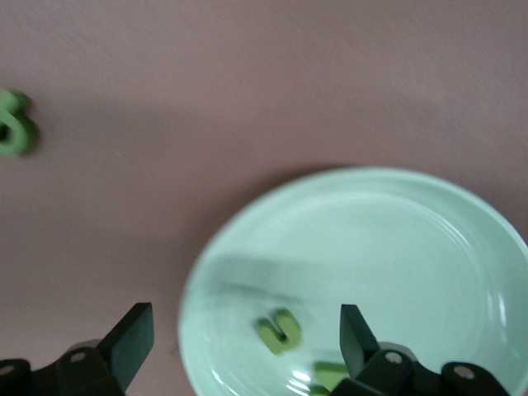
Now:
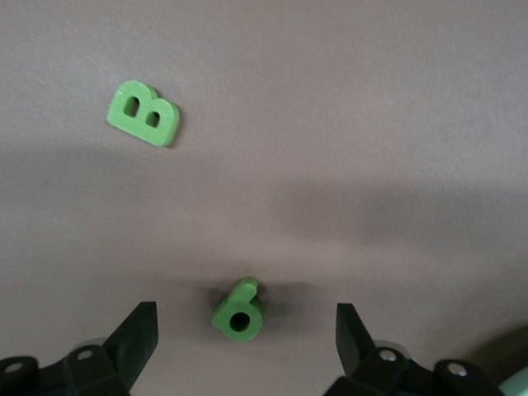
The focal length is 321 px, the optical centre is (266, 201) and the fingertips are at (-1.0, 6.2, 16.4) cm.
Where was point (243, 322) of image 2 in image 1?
[4, 134]
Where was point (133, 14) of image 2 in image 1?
out of view
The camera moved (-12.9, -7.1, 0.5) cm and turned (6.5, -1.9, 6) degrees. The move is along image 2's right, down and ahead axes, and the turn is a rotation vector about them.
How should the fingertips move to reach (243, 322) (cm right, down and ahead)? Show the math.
In image 1: (4, 134)
Lens distortion: small
Corrected for the turn = (4, 134) rotated by (-6.5, 1.9, -6) degrees = (21, 198)
Shift in x = 21 − 243 = -222 px
Pixels from centre = 21 − 266 = -245 px
Depth = (focal length × move right − pixels from centre × move ahead) / shift = (321 × (-12.9) − (-245) × 0.5) / (-222) = (-4140.9 − (-122.5)) / (-222) = -4018.4 / (-222) = 18.1 cm
Right of the camera = (x − centre x) × depth / focal length = (243 − 266) × 18.1 / 321 = -1.3 cm
Down from the camera = (y − centre y) × depth / focal length = (322 − 201) × 18.1 / 321 = 6.8 cm
From the fingertips = (right, down, depth) − fingertips = (-1.3, 6.8, 18.1) − (-1.0, 6.2, 16.4) = (-0.3, 0.6, 1.7) cm
Would closing now pinch that exact spot? no
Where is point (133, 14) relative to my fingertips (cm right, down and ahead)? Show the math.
In image 1: out of view, so can't triangulate
Estimated depth ≈ 15.4 cm
Right of the camera ≈ -6.5 cm
Down from the camera ≈ -9.1 cm
From the fingertips = (right, down, depth) − fingertips = (-6.5, -9.1, 15.4) − (-1.0, 6.2, 16.4) = (-5.5, -15.3, -1.0) cm
Would closing now pinch that exact spot? no
